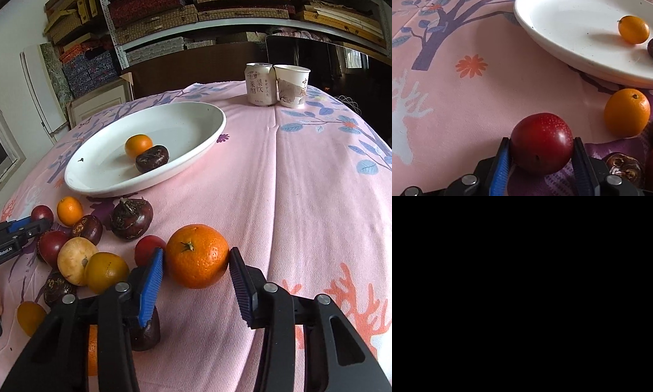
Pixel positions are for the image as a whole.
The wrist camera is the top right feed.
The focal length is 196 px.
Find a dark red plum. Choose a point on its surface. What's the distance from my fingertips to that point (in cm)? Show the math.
Where the fingertips would meet: at (540, 146), depth ≈ 13.1 cm
Dark red plum: at (541, 143), depth ≈ 10.2 cm
Ahead = object depth - fingertip depth = 10.2 - 13.1 = -2.9 cm
Right of the fingertips ≈ 0.1 cm
Down from the fingertips ≈ -0.9 cm
Distance = √(ahead² + right² + down²) = √((-2.9)² + 0.1² + (-0.9)²) = 3.0 cm
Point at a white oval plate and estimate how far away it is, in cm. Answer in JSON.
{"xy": [575, 13], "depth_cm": 26.8}
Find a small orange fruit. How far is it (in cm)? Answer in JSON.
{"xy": [634, 30], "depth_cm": 20.5}
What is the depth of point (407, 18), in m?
0.262
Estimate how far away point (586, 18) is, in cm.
25.9
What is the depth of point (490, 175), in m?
0.080
